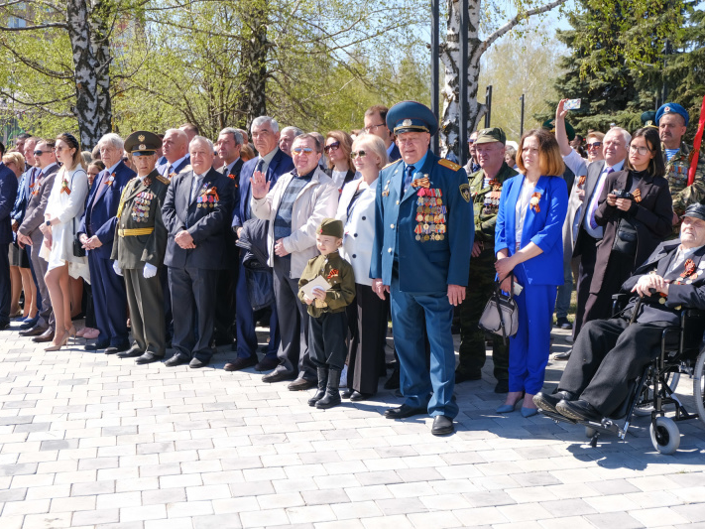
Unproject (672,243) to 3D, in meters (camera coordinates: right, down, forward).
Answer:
(2.24, -0.15, 5.43)

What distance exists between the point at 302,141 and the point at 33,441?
3.06m

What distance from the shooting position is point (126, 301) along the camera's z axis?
826 cm

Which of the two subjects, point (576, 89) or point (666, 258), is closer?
point (666, 258)

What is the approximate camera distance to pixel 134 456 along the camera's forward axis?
490cm

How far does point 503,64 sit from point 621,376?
46.8m

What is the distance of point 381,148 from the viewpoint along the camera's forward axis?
6.05 metres

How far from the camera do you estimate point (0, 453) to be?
5000 millimetres

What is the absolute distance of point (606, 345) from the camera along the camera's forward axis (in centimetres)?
514

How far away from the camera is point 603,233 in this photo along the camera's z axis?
272 inches

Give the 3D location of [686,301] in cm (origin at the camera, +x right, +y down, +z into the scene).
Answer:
(214, 24, 497)

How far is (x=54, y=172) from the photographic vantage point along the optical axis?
886cm

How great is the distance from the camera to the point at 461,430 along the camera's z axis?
5.41 metres

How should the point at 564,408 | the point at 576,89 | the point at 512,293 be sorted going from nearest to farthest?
1. the point at 564,408
2. the point at 512,293
3. the point at 576,89

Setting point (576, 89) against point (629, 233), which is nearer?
point (629, 233)

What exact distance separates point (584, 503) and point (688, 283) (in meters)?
1.81

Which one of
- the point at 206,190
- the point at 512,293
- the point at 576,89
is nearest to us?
the point at 512,293

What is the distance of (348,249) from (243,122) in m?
12.4

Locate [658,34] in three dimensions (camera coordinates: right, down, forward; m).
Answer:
(6.14, -4.61, 15.54)

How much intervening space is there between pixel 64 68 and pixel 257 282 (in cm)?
1439

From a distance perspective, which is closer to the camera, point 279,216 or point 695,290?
point 695,290

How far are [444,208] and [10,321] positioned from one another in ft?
22.0

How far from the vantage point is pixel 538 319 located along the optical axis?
5.69 m
